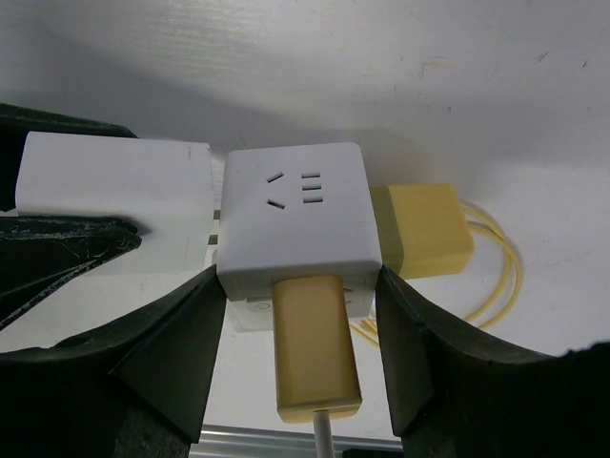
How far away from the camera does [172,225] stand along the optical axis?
0.410 ft

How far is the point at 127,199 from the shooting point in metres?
0.114

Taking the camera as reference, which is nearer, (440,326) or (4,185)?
(440,326)

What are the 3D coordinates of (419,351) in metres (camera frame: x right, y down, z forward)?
(0.024, 0.027, 0.082)

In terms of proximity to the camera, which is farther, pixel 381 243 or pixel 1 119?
pixel 381 243

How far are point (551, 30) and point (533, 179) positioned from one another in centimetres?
7.3

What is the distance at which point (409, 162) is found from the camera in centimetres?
19.5

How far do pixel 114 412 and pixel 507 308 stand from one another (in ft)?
0.819

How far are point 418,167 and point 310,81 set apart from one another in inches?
2.80

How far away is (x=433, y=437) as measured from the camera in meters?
0.075

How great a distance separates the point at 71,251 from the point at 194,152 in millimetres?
50

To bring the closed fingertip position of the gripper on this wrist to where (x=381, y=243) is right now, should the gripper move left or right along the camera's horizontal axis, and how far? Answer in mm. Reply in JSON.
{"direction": "right", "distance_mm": 34}

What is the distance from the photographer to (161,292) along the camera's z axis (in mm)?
257

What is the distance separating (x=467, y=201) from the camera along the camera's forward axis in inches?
8.15

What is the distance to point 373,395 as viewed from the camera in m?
0.318

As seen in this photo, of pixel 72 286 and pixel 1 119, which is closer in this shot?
pixel 1 119

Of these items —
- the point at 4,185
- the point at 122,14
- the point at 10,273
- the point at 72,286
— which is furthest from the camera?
the point at 72,286

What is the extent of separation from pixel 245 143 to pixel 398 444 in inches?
5.85

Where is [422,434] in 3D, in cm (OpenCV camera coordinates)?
(2.4, 4.5, 8.2)

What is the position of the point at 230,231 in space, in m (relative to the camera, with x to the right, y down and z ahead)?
(-0.030, 0.002, 0.137)

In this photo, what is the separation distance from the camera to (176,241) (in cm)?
13.2

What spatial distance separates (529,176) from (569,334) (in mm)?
143

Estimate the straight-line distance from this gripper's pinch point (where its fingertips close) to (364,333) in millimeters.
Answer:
144

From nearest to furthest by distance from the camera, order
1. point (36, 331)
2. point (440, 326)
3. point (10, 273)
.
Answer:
point (440, 326)
point (10, 273)
point (36, 331)

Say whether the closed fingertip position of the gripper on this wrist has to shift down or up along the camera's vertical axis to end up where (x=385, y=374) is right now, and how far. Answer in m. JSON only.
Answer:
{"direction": "down", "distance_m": 0.031}

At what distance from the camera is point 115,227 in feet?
0.375

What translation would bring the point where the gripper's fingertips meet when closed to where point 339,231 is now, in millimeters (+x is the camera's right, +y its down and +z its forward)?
(15, -17, -13)
